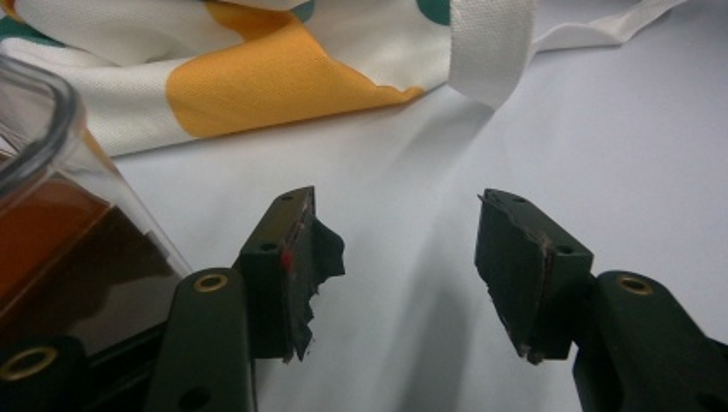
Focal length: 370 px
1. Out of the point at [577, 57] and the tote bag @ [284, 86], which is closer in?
tote bag @ [284, 86]
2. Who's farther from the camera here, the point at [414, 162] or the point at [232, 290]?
point at [414, 162]
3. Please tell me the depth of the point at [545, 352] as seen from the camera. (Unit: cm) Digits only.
7.4
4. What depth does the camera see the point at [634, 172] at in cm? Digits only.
15.2
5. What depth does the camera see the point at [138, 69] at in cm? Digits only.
12.8
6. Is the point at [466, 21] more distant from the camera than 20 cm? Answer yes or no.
No.
